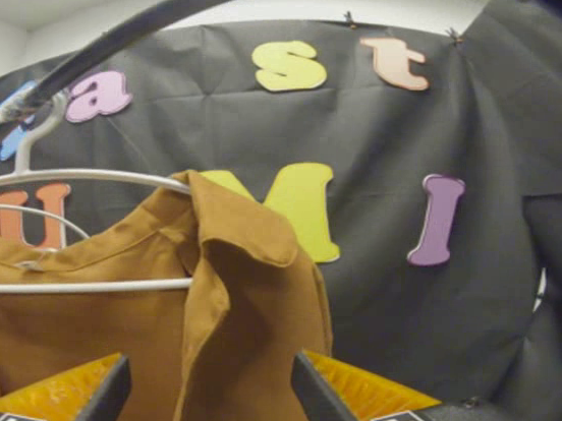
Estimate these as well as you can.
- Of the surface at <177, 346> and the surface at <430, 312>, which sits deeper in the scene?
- The surface at <430, 312>
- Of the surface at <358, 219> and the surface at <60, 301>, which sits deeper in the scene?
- The surface at <358, 219>
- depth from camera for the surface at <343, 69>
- 72.4cm
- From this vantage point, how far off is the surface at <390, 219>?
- 72.1cm
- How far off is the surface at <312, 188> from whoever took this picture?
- 72.0cm
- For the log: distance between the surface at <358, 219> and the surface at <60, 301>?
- 66.7cm
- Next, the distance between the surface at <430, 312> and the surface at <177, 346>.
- 78.6cm
